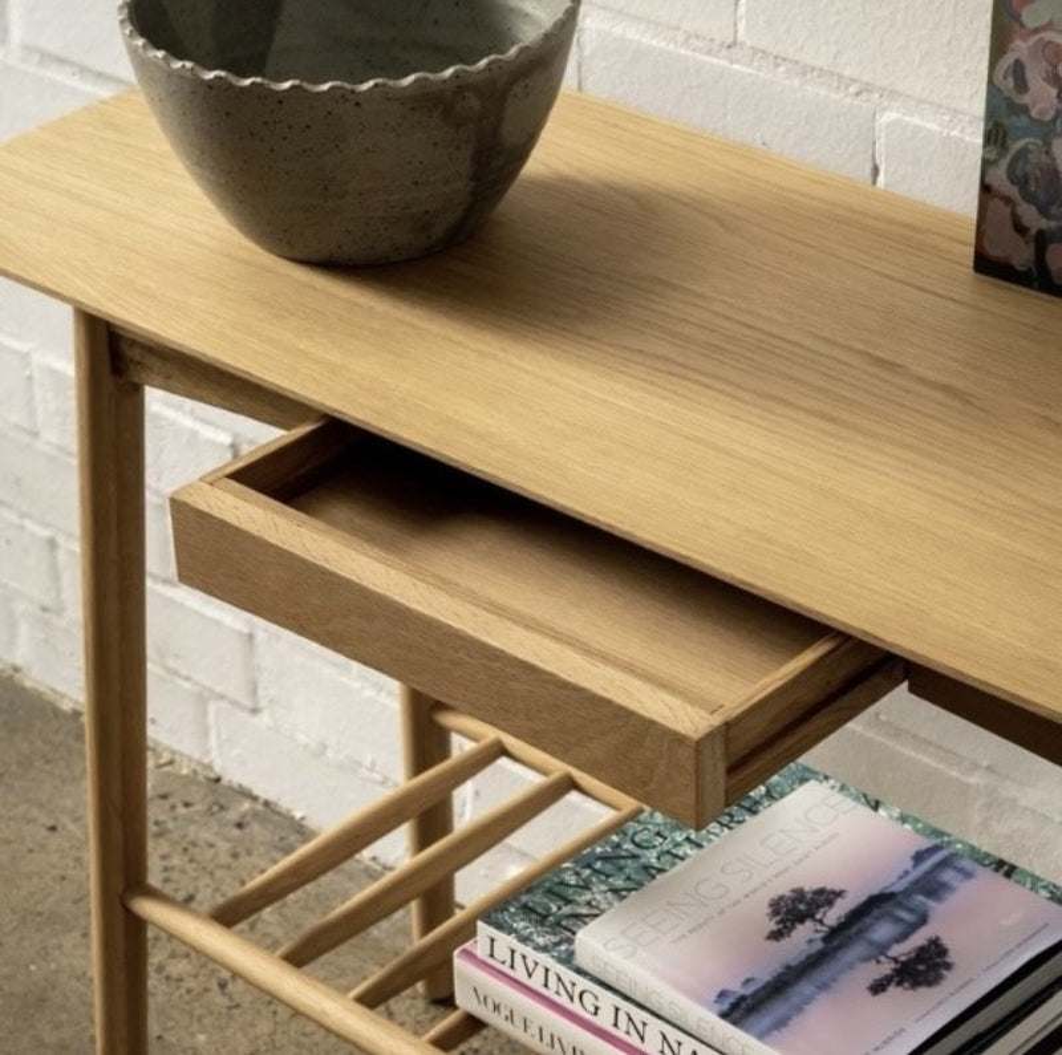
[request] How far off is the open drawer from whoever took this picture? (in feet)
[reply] Around 8.0ft.
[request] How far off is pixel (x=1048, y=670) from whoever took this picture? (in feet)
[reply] Around 7.5ft.
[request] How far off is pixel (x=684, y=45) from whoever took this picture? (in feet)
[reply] Around 10.0ft.
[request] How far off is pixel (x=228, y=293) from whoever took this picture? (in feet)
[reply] Around 8.8ft.
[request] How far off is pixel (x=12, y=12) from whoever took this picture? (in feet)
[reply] Around 11.8ft.
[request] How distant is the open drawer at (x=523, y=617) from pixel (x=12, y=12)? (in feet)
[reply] 4.5ft or so.
